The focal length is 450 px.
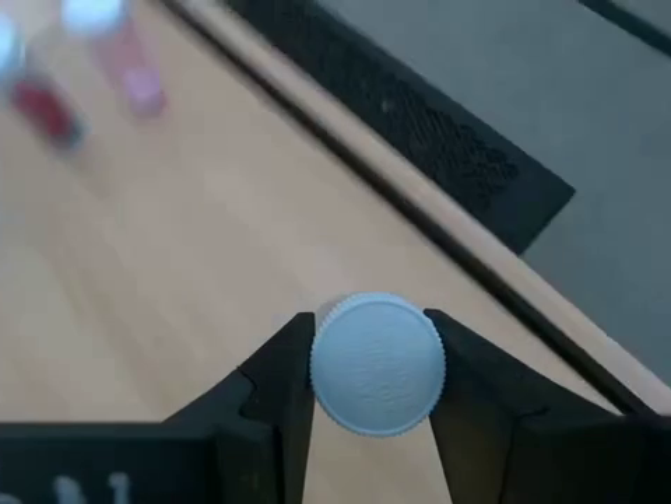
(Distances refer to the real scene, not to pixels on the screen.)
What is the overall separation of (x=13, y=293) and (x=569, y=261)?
1.107m

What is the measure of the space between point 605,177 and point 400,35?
688 mm

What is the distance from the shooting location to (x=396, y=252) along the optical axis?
0.713 ft

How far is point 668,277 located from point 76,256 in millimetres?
1228

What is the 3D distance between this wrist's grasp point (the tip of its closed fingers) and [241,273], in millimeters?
117

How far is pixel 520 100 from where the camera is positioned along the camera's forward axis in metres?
1.241

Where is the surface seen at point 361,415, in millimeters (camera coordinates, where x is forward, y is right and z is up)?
(81, 5, -29)

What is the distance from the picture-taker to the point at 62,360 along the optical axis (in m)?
0.199

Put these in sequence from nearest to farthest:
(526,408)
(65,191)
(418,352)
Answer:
(526,408) < (418,352) < (65,191)

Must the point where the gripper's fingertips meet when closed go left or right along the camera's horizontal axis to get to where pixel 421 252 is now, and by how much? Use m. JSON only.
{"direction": "right", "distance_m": 0.034}

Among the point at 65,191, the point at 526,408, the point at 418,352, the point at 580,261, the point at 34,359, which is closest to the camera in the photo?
the point at 526,408

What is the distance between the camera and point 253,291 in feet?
0.690

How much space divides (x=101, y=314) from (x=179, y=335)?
0.040 metres

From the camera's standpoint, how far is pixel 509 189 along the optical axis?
0.953 meters

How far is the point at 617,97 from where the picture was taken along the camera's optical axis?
1245 millimetres

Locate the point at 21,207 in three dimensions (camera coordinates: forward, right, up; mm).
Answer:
(227, -163, 23)

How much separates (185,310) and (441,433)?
0.149 m

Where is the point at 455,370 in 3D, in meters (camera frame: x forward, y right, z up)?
(0.081, 0.021, -0.021)

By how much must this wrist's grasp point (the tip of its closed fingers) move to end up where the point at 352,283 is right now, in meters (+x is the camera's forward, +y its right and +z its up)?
(0.102, 0.001, 0.004)

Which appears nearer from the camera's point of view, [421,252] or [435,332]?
[435,332]

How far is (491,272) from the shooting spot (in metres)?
0.219

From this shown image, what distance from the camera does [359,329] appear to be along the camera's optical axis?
0.083 meters

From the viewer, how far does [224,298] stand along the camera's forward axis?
209 millimetres

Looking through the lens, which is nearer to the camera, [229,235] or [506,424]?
[506,424]

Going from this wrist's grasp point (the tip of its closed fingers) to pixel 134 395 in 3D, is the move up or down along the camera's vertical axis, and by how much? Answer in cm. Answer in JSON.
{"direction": "down", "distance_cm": 4.4}

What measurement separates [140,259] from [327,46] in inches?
31.61

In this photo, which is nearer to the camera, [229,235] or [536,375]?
[536,375]
